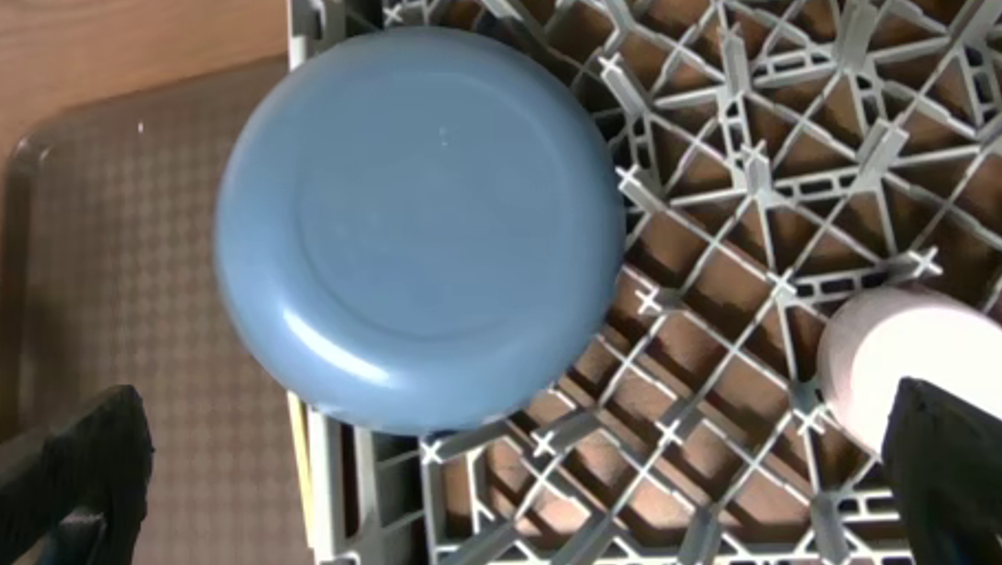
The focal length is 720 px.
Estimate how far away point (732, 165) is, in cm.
36.9
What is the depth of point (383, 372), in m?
0.294
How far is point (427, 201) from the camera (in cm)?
30.9
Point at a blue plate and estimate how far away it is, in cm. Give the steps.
Pixel: (420, 205)
Edge pixels: (274, 375), (561, 87)
Size in pixels = sqrt((561 - 274)**2 + (375 - 87)**2) = 407 px
Actual size ~ 18.2 cm
Distance = focal length * actual size / size in pixels = 720 * 18.2 / 407 = 32.2 cm
